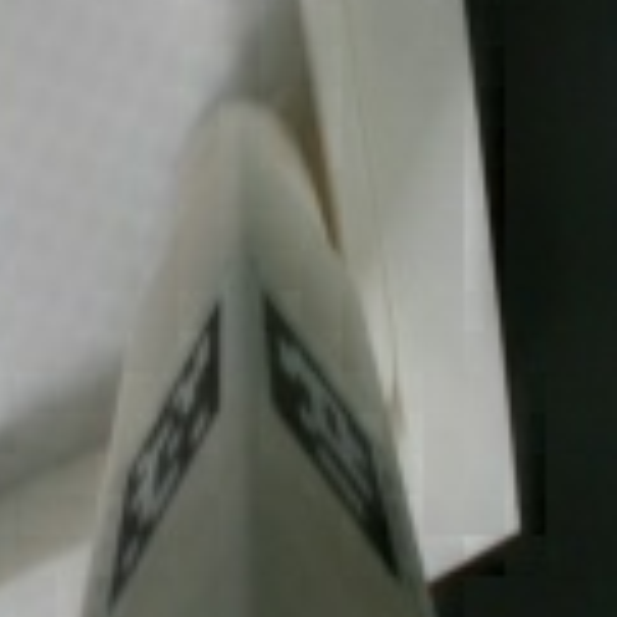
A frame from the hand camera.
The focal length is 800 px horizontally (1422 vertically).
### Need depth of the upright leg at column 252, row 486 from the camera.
The camera sees the upright leg at column 252, row 486 at a depth of 2.9 inches.

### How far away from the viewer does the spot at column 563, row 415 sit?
Along the camera's viewing axis, the spot at column 563, row 415 is 7.8 inches out.

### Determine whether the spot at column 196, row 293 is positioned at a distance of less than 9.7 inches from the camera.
Yes

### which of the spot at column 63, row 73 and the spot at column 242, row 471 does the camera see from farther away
When the spot at column 63, row 73 and the spot at column 242, row 471 are compared by camera distance, the farther is the spot at column 63, row 73.

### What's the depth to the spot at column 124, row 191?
In camera coordinates, the spot at column 124, row 191 has a depth of 6.8 inches.

